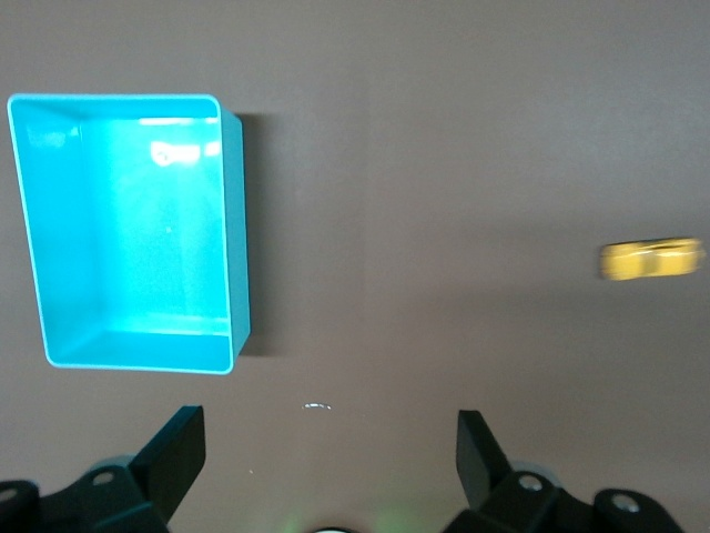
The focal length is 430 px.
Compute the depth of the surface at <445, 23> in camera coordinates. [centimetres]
about 51.8 cm
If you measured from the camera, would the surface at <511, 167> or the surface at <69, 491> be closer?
the surface at <69, 491>
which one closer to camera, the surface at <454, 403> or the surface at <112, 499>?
the surface at <112, 499>
